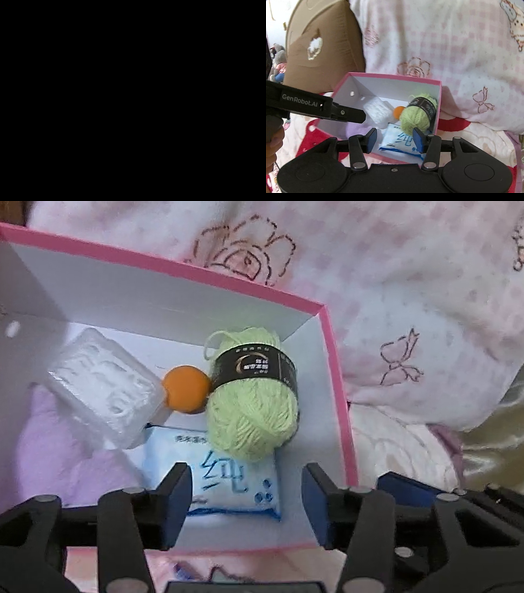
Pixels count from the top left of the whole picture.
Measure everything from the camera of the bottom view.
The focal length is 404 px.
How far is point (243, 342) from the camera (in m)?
0.357
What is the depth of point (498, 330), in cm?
42.4
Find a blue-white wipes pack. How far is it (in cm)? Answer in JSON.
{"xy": [222, 483], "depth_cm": 33.3}
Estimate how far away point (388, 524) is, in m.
0.082
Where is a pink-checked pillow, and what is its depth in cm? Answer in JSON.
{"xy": [346, 207], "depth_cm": 32.1}
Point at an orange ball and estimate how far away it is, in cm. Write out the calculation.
Location: (187, 389)
Endpoints: (186, 364), (186, 413)
Apparent size = 413 - 364 = 49 px
Actual size ≈ 4.2 cm
Distance = focal length × actual size / apparent size = 404 × 4.2 / 49 = 34.6 cm
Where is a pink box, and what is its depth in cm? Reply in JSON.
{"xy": [141, 261], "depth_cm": 28.7}
